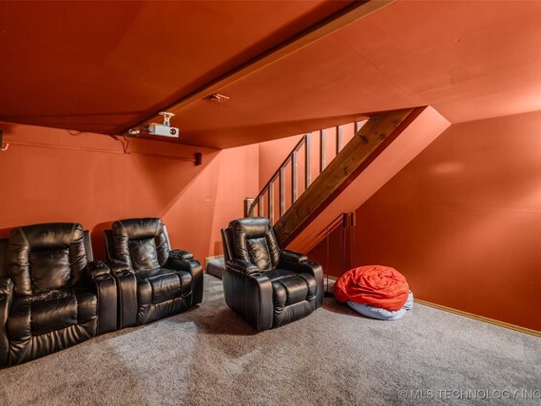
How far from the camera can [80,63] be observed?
162 centimetres

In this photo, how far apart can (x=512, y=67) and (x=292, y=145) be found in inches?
146

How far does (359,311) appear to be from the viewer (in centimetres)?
312

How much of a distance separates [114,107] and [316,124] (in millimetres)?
1960

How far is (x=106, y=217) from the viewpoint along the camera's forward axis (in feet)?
11.8

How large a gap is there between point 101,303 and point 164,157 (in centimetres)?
226

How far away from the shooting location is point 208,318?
9.78ft

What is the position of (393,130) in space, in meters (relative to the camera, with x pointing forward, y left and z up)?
(2.66, -1.18, 0.70)

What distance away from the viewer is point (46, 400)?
1.77 meters

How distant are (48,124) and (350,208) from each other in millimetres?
3800

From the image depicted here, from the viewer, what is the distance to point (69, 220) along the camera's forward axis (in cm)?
330

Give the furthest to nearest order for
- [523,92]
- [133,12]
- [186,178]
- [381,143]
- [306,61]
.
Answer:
1. [186,178]
2. [381,143]
3. [523,92]
4. [306,61]
5. [133,12]

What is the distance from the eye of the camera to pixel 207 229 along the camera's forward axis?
4.65 meters

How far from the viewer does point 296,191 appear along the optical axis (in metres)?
4.50

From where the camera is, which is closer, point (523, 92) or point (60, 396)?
point (60, 396)

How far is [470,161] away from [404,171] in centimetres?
70

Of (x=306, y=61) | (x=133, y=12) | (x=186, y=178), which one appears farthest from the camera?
(x=186, y=178)

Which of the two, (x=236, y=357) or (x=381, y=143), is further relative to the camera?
(x=381, y=143)

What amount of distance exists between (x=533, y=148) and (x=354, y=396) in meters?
2.82

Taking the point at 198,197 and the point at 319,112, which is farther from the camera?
the point at 198,197

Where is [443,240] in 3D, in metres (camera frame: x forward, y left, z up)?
(3.27, -2.05, -0.44)

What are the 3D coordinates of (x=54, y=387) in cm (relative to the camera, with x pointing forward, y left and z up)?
(189, 150, -128)

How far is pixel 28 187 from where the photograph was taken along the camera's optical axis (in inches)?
119
